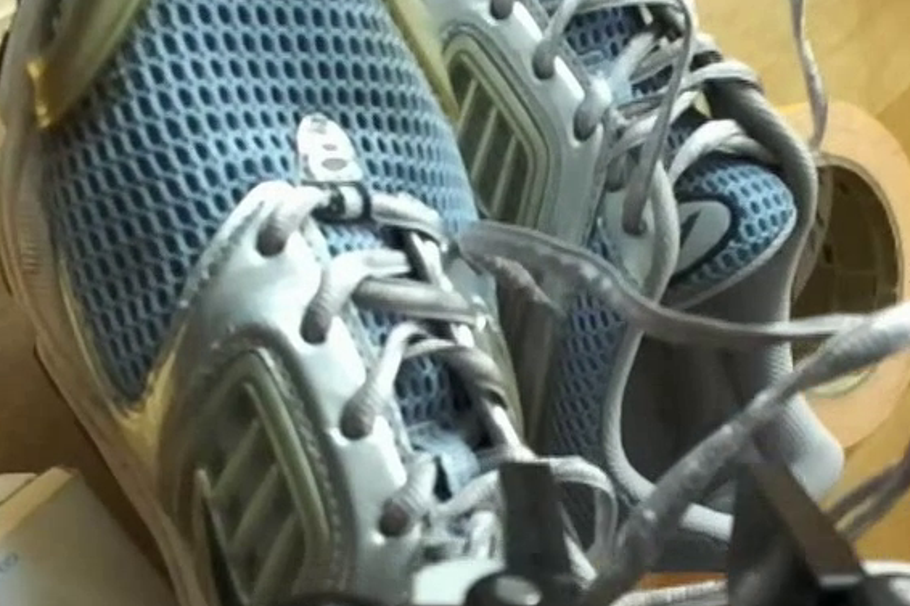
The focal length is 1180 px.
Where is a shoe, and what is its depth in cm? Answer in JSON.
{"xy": [230, 184], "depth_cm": 20.2}
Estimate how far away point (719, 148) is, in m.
0.282
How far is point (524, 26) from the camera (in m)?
0.277
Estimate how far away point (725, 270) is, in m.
0.279
